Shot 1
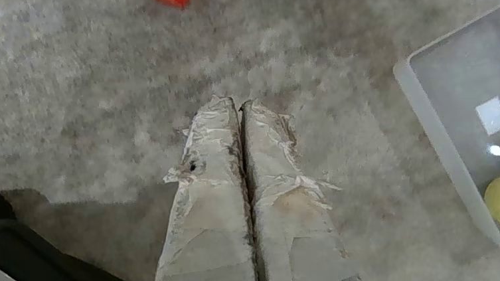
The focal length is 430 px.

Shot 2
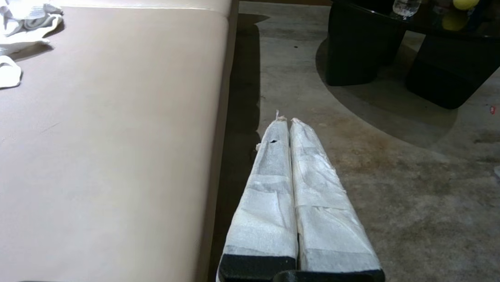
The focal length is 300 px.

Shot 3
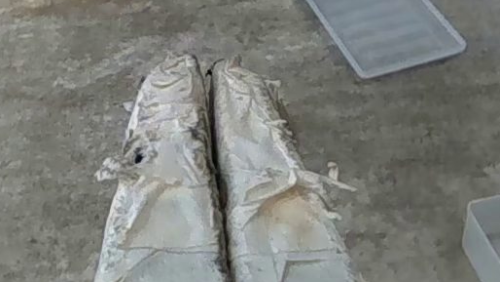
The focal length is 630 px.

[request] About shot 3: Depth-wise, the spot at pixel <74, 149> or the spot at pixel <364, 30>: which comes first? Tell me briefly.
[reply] I'd say the spot at pixel <74, 149>.
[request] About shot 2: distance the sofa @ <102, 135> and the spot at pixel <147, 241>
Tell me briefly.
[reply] 18.7 cm or so.
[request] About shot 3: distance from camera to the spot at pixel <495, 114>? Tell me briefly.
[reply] It's 98.0 cm away.
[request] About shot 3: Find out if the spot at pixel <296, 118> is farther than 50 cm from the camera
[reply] yep
